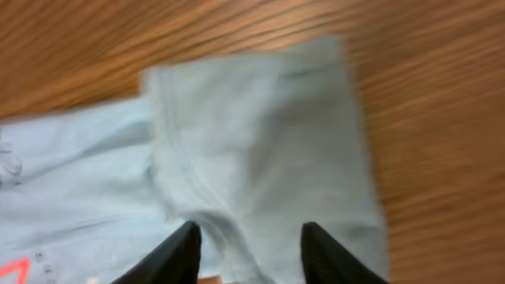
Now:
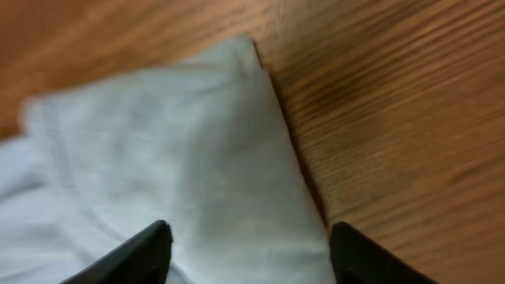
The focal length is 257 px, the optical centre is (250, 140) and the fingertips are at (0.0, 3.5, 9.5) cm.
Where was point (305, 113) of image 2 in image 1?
[365, 107]
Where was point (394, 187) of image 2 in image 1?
[440, 179]
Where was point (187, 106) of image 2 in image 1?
[279, 85]
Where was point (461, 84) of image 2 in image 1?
out of view
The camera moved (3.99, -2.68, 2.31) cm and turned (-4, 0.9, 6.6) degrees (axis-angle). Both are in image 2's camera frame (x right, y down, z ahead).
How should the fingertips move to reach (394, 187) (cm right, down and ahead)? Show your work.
In image 1: (440, 179)
Lens distortion: small
With the camera's turn undone = (440, 179) rotated by (4, -0.9, -6.6) degrees = (435, 139)
Shift in y = 139 - 187 = -48 px
Pixels from centre = 139 - 140 = -1 px
Depth = (focal length * move down - pixels from centre * move ahead) / shift = (257 * (-2.68) - (-1) * 2.31) / (-48) = (-688.76 - (-2.31)) / (-48) = -686.45 / (-48) = 14.3 cm
Right of the camera = (x - centre x) * depth / focal length = (394 - 250) * 14.3 / 257 = 8.0 cm
Down from the camera = (y - centre y) * depth / focal length = (187 - 140) * 14.3 / 257 = 2.6 cm
From the fingertips = (right, down, depth) - fingertips = (8.0, 2.6, 14.3) - (0.0, 3.5, 9.5) = (8.0, -0.9, 4.8) cm
Would closing now pinch that exact spot? no
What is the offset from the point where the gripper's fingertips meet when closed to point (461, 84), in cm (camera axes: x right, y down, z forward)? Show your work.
In image 1: out of view, so can't triangulate
Depth by eye ≈ 12.5 cm
Right of the camera ≈ 10.5 cm
Down from the camera ≈ -2.8 cm
From the fingertips = (right, down, depth) - fingertips = (10.5, -2.8, 12.5) - (0.0, 3.5, 9.5) = (10.5, -6.3, 3.0) cm
Would closing now pinch that exact spot? no
